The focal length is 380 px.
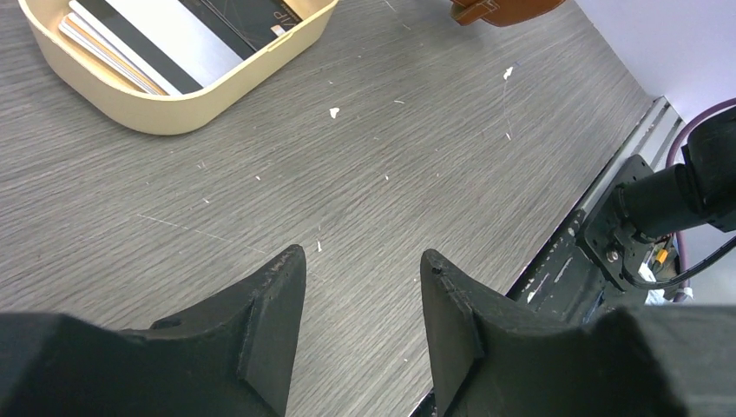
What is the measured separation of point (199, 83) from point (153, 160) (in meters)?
0.052

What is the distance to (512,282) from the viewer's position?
0.983 feet

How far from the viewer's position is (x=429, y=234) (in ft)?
0.918

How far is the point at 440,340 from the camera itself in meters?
0.105

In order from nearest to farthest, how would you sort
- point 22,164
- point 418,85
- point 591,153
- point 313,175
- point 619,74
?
point 22,164
point 313,175
point 418,85
point 591,153
point 619,74

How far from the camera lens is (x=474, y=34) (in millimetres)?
406

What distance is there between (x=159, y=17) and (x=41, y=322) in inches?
9.77

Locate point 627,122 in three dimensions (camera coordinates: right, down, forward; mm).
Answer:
(350, -118, 499)

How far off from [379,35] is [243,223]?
21.9 centimetres

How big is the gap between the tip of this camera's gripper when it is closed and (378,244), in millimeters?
108

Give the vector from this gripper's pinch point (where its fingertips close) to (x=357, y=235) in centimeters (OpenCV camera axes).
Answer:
(-0.5, -0.1, 10.3)

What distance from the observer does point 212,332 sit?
64 mm

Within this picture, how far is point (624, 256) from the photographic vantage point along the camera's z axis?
0.365 meters

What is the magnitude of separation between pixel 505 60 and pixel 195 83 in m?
0.335

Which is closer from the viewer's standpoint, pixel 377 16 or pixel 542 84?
pixel 377 16

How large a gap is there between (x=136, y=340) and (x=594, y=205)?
437mm

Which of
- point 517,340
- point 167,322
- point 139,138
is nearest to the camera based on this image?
point 517,340

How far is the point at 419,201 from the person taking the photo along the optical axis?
0.939 ft

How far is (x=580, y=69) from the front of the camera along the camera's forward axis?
493mm

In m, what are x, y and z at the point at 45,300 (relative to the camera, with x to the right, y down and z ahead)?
(-0.146, 0.040, 0.168)

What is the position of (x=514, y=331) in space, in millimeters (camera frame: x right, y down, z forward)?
(24, 20, 62)

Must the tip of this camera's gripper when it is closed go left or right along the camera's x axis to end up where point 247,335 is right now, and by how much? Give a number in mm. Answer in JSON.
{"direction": "left", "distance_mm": 22}

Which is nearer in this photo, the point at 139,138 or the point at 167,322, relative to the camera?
the point at 167,322

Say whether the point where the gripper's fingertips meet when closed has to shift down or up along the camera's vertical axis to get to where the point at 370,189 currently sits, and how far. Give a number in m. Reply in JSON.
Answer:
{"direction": "up", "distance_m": 0.033}

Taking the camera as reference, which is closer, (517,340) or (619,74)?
(517,340)

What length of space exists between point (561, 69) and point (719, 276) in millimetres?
316

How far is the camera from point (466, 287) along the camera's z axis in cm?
9.8
